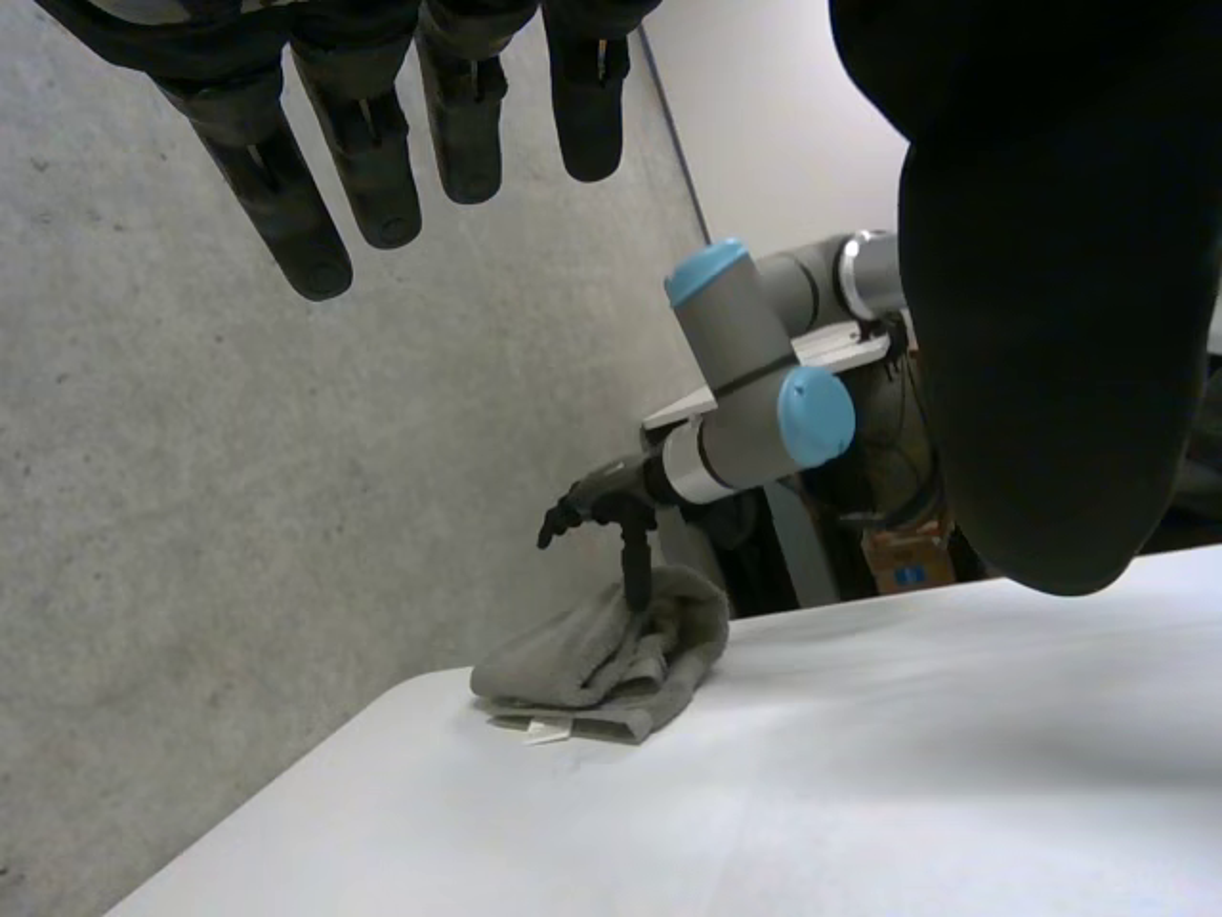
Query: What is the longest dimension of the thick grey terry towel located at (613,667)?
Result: About 21.0 centimeters.
